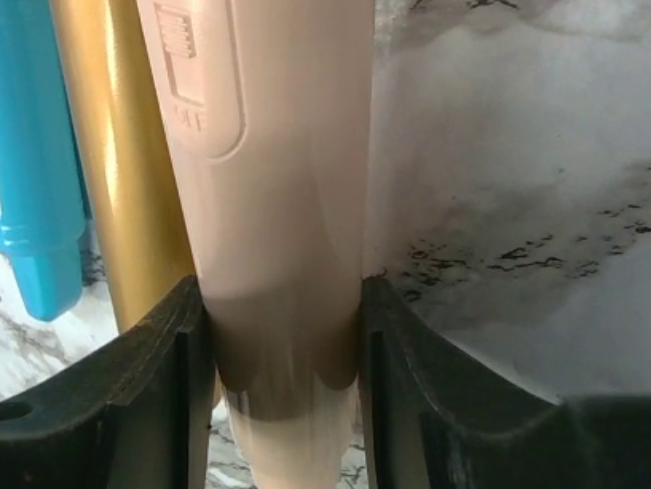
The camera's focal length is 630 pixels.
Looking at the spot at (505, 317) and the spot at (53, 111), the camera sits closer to the spot at (505, 317).
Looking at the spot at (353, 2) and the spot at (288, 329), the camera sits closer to the spot at (353, 2).
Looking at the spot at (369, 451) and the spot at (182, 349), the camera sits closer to the spot at (182, 349).
